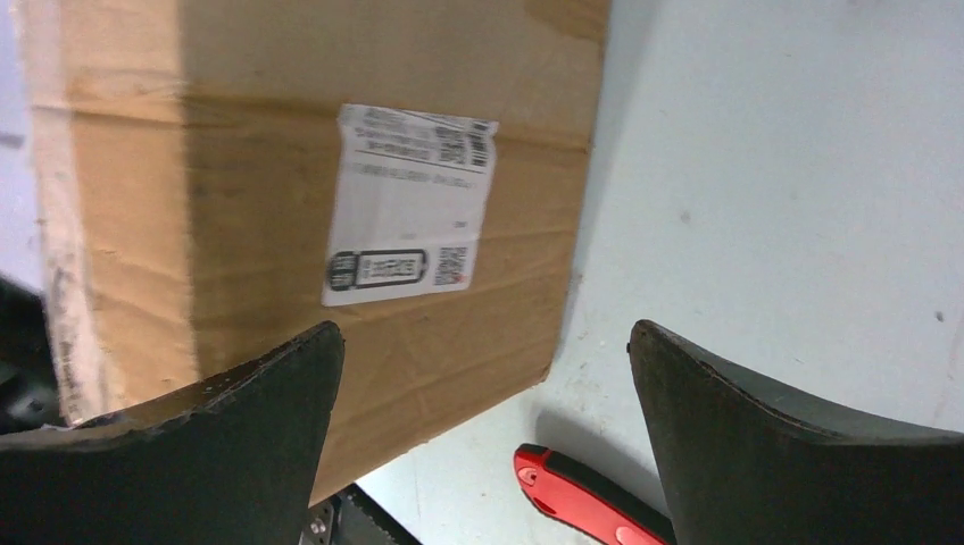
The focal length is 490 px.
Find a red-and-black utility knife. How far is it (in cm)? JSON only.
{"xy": [573, 494], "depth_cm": 28.2}
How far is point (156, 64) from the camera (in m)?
0.110
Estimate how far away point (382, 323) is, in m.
0.175
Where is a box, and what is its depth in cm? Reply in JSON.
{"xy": [192, 91], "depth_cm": 10.9}
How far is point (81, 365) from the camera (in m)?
0.153
